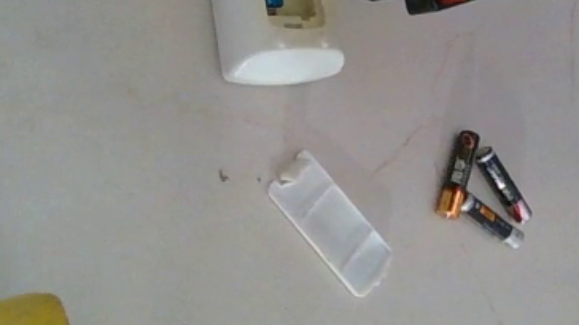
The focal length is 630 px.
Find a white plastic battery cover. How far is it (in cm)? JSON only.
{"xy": [304, 193], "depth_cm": 24.4}
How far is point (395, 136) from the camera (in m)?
0.28
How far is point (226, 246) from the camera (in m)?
0.22
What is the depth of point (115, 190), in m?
0.20
